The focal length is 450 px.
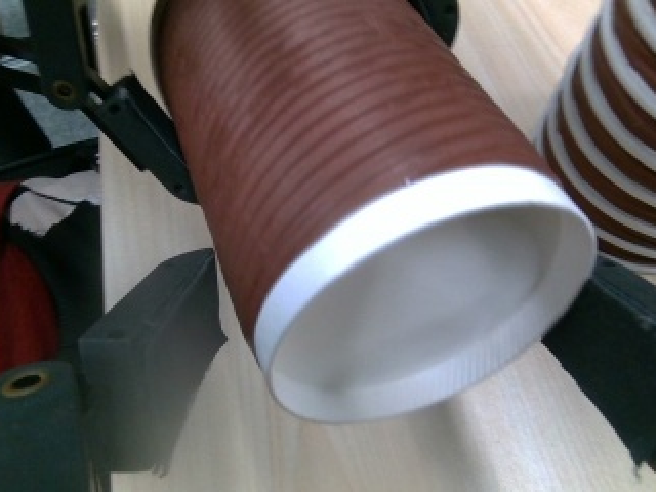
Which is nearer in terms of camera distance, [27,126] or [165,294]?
[165,294]

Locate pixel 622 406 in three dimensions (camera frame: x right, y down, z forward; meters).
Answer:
(0.050, 0.027, 0.073)

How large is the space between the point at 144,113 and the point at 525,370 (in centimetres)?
14.9

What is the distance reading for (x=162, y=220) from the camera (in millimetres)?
196

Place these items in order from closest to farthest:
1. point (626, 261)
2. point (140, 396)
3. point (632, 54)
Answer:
point (140, 396) → point (632, 54) → point (626, 261)

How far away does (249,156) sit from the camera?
7.9 centimetres

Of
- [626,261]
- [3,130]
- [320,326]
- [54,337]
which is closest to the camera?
[320,326]

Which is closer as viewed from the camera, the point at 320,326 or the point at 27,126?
the point at 320,326

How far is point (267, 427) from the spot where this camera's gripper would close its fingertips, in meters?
0.084

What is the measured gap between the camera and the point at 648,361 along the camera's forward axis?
6.7 centimetres

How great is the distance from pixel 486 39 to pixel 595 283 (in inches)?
7.13

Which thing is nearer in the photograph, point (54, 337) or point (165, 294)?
point (165, 294)

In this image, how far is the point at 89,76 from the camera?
110 millimetres

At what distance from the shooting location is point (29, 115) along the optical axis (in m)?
0.403

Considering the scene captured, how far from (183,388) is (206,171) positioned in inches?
1.65

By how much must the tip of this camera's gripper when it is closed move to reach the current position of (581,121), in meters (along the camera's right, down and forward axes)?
(0.070, -0.047, 0.030)

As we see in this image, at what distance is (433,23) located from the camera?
121 millimetres

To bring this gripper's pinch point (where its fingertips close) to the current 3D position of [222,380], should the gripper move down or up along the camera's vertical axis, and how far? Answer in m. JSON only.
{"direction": "down", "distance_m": 0.044}

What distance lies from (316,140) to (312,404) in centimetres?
5.2

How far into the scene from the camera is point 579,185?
15.1 cm

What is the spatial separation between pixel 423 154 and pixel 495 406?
12.2 cm

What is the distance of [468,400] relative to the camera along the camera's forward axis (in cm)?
15.7

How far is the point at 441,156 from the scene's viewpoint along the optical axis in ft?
0.216

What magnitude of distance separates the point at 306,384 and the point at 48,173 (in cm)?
37.7

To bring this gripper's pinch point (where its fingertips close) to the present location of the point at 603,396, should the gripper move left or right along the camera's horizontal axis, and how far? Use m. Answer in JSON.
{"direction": "right", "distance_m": 0.037}

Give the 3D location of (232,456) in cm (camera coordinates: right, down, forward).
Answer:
(-3.4, 7.5, 15.9)

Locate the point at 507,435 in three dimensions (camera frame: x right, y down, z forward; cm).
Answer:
(6.2, 6.5, 15.1)
